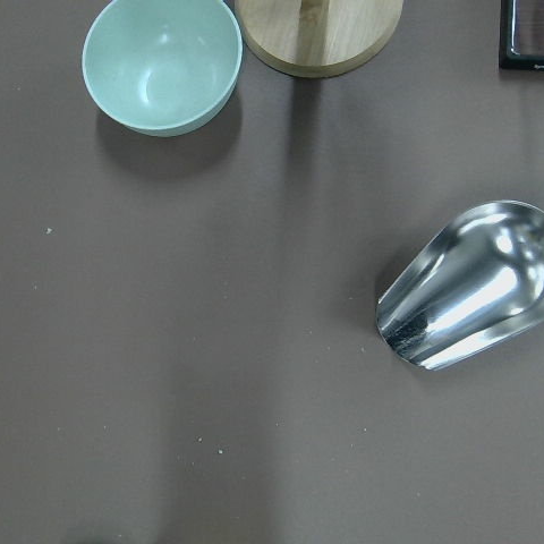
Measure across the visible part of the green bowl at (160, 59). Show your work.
Real size ≈ 13.0 cm
Opposite edges: (83, 68), (238, 68)
Apparent size = 238 − 83 = 155 px
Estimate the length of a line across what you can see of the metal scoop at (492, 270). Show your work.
Real size ≈ 9.7 cm
Opposite edges: (464, 213), (522, 330)
Apparent size = √((522 − 464)² + (330 − 213)²) = 131 px
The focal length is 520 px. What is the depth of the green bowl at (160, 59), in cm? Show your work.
Depth = focal length × real size / apparent size = 520 × 13.0 / 155 = 43.6 cm
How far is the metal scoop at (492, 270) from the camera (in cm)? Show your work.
Depth = focal length × real size / apparent size = 520 × 9.7 / 131 = 38.5 cm
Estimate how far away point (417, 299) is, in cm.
41.0
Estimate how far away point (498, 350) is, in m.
0.417
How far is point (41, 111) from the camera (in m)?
0.500
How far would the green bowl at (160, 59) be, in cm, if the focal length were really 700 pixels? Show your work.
Depth = focal length × real size / apparent size = 700 × 13.0 / 155 = 58.7 cm
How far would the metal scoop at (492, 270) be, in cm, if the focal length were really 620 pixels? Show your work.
Depth = focal length × real size / apparent size = 620 × 9.7 / 131 = 45.9 cm
